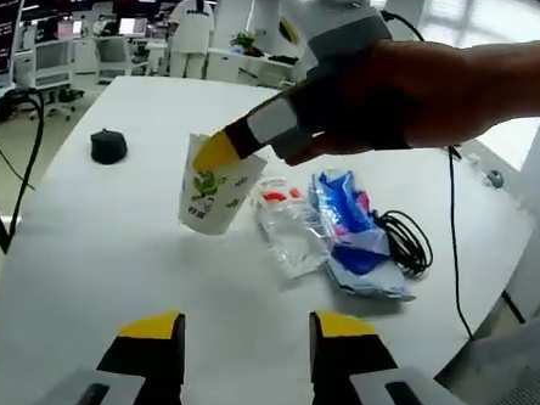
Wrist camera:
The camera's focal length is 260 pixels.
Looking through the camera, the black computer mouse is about 0.357 m away.
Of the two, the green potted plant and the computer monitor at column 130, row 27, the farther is the green potted plant.
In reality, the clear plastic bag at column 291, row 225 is 0.065 m wide.
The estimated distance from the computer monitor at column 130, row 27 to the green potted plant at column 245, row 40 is 1.710 m.
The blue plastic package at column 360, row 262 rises 0.052 m from the table.
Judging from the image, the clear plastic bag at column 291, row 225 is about 0.122 m long.
